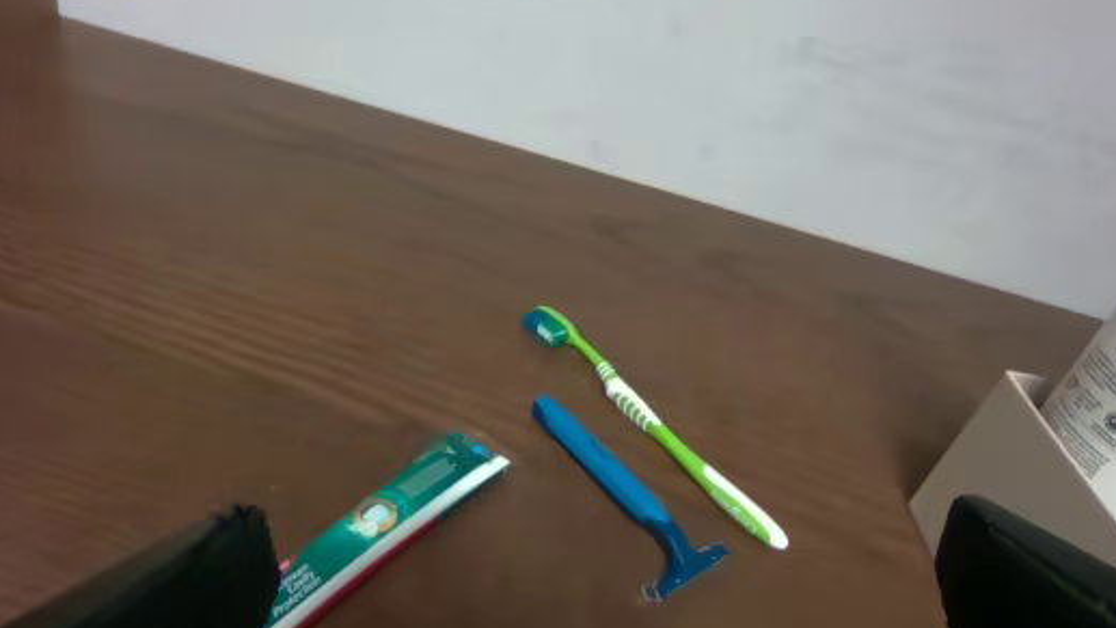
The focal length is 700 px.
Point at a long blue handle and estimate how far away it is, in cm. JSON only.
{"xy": [635, 499], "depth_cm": 29.8}
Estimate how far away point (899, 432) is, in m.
0.409
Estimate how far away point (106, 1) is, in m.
0.605
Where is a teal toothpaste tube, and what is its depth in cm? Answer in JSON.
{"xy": [458, 467], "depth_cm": 29.4}
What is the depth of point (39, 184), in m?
0.407
